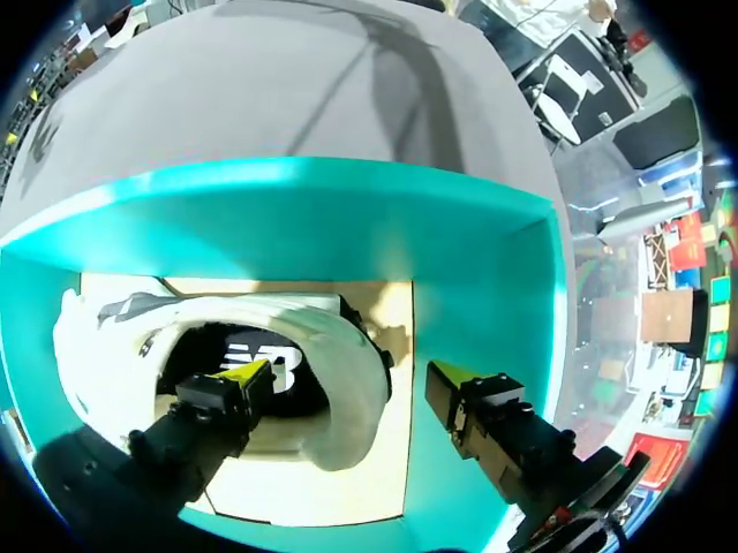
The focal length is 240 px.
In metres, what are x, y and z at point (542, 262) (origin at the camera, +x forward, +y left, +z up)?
(0.072, -0.067, 0.005)

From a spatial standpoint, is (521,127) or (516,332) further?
(521,127)

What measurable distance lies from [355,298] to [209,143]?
0.681 ft

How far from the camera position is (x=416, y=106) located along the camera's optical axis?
0.747ft

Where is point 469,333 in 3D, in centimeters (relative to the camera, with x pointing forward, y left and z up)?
(11.9, -5.8, -3.1)

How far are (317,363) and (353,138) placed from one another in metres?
0.208

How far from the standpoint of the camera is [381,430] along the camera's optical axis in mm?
181

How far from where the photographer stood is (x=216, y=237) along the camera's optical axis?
8.2 cm

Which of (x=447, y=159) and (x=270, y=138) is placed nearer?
(x=270, y=138)

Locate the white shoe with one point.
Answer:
[117, 347]

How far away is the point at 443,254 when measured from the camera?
119 mm

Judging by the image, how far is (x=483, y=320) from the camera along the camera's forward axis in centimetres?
10.7

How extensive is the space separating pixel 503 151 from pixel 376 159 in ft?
0.590

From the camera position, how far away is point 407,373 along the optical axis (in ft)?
0.630

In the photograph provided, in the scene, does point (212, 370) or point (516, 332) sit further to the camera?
point (212, 370)

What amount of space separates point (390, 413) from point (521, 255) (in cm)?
16.7

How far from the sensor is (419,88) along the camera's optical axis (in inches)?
9.18

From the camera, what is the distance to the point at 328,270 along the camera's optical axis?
0.148 meters
